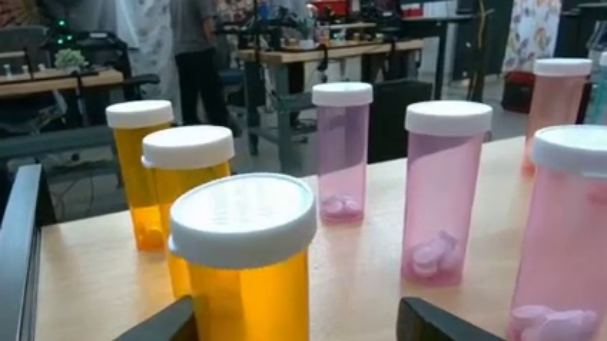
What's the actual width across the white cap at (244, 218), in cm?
2.4 centimeters
